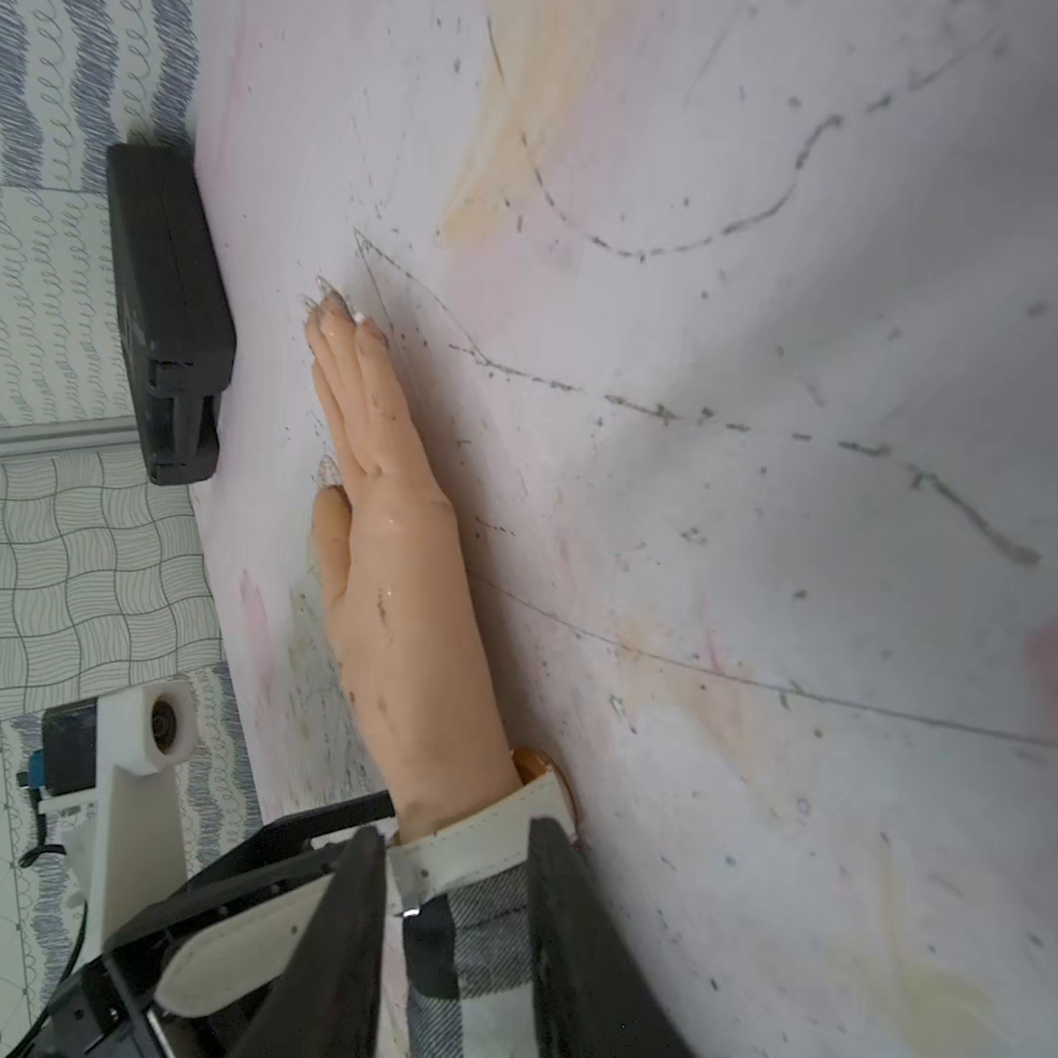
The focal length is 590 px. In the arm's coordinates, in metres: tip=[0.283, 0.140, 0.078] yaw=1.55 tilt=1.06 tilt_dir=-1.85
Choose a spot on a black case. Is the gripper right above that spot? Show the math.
Black case: at (171, 299)
Where the gripper would land: (721, 734)
Error right in the image ≈ -0.433 m
Error up in the image ≈ 0.115 m
Image right, in the arm's axes = (cos(yaw), sin(yaw)) = (cos(1.55), sin(1.55)) = (0.021, 1.000)
Image up, in the arm's axes = (-sin(yaw), cos(yaw)) = (-1.000, 0.021)
Move = error right × image right + error up × image up = -0.433 × (0.021, 1.000) + 0.115 × (-1.000, 0.021) = (-0.124, -0.431) m
Goal = tip + move = (0.283, 0.140) + (-0.124, -0.431) = (0.159, -0.291) m
Length of the move = √((-0.124)² + (-0.431)²) = 0.448 m
Lined up (within 0.02 m)? 0.448 ≥ 0.02, so no
